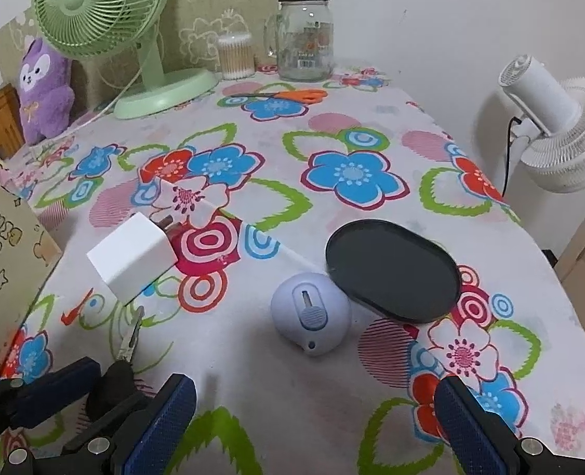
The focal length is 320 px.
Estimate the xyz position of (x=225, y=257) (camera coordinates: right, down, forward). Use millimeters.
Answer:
(-40, 11, 187)

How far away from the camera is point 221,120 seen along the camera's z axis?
34.1 cm

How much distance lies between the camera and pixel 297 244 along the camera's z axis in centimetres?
19.1

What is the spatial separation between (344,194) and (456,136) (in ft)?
1.935

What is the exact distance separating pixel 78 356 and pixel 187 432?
3.34 inches

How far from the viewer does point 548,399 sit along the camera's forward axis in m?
0.107

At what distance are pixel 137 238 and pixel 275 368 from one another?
109 mm

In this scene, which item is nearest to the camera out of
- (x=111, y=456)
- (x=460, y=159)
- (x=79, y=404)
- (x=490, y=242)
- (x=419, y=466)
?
(x=111, y=456)

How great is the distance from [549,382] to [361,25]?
0.600 m

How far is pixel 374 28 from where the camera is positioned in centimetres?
49.1

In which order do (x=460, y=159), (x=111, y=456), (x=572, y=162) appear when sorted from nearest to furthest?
(x=111, y=456), (x=460, y=159), (x=572, y=162)

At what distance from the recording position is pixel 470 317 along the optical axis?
5.78 inches

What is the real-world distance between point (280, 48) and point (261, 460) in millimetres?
477

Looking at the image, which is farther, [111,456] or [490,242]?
[490,242]

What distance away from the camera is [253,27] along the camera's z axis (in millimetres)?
478

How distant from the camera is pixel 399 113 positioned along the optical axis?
336 millimetres

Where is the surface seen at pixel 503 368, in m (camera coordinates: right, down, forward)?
(0.105, 0.061, 0.124)

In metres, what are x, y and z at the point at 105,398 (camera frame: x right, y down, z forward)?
(-0.094, 0.074, 0.122)

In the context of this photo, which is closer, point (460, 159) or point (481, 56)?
point (460, 159)

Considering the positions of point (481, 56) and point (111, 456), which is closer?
point (111, 456)

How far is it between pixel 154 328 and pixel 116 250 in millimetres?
53

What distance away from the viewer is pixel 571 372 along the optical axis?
114 mm

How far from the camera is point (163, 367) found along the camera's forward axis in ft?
0.457
